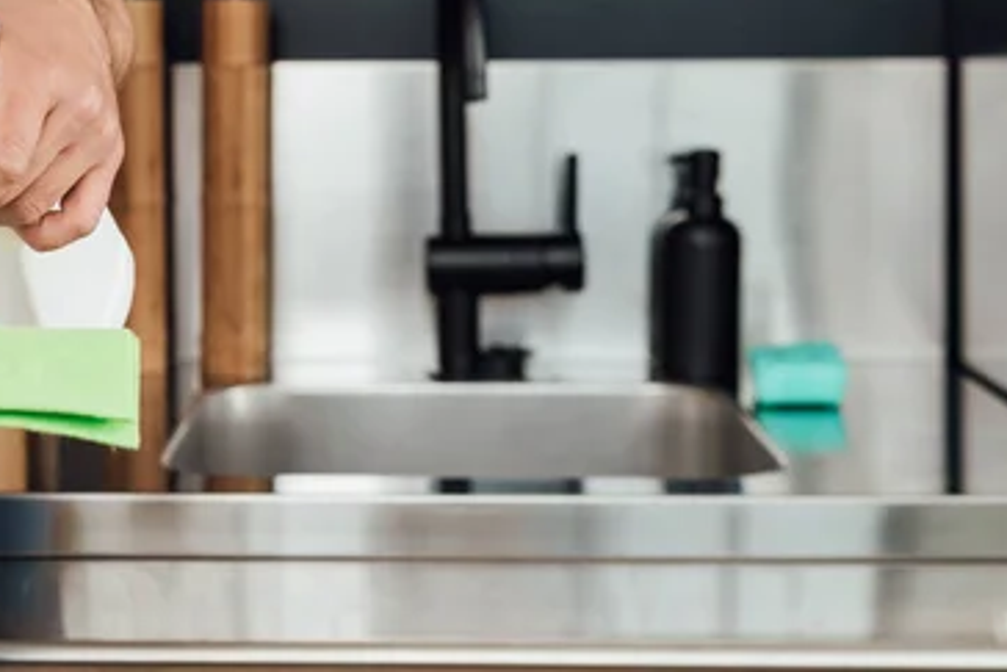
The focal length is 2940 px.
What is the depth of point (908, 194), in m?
2.249
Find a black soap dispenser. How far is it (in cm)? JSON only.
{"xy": [698, 283], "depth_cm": 216.1}
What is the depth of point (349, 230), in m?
2.270
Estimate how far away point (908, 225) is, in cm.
225.2
